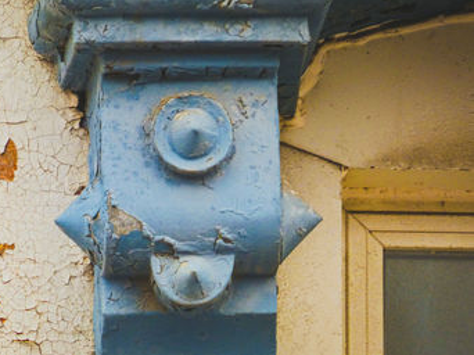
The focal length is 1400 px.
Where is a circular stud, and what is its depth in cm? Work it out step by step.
Pixel: (190, 280)
Endpoints: (153, 282), (230, 278)
Size in the image = sqrt((230 - 153)^2 + (282 - 278)^2) = 77 px
Physical size: about 8.1 cm
Distance from the camera = focal length * physical size / size in the image = 1400 * 8.1 / 77 = 147.3 cm
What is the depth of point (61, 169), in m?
1.720
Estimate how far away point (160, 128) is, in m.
1.508
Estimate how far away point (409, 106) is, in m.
1.792
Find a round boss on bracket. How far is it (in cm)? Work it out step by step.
Pixel: (191, 133)
Endpoints: (160, 106), (222, 160)
Size in the image = sqrt((222 - 160)^2 + (160 - 106)^2) = 82 px
Physical size: about 8.8 cm
Distance from the camera = focal length * physical size / size in the image = 1400 * 8.8 / 82 = 150.2 cm
